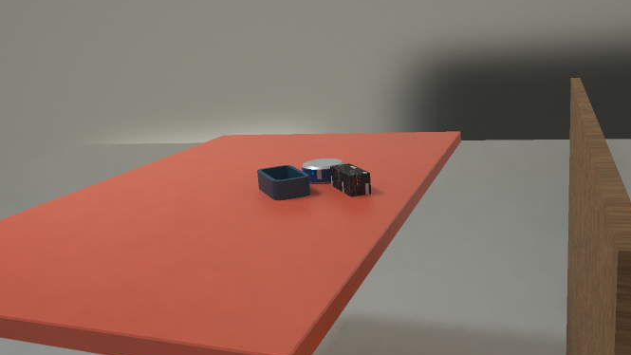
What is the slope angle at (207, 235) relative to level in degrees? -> 0°
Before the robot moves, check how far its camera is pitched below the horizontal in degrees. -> 13°
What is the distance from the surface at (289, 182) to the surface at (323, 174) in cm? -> 10.8 cm
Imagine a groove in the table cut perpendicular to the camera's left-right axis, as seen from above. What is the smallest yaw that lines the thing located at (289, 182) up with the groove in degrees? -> 20°
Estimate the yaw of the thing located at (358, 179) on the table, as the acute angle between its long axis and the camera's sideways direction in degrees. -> 71°
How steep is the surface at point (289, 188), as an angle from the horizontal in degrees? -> 90°
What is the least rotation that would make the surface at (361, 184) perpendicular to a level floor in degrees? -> 0°
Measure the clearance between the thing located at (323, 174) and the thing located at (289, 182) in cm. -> 2.0 cm
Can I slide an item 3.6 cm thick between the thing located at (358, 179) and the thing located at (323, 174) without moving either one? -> nope
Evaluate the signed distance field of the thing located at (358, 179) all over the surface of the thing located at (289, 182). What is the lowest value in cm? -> 5.4 cm
